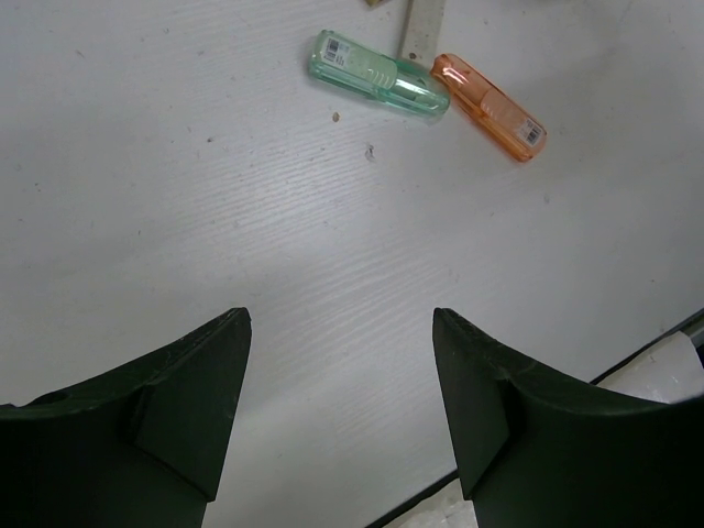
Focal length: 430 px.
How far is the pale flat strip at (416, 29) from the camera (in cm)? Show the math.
Actual span ~ 2.2 cm
Edges: (404, 27), (439, 34)
Span in pixels = sqrt((439 - 404)**2 + (34 - 27)**2) = 36 px
Distance = focal length * actual span / span in pixels = 430 * 2.2 / 36 = 26.3 cm
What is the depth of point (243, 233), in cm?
22.1
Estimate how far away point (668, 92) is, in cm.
31.8
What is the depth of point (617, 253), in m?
0.285
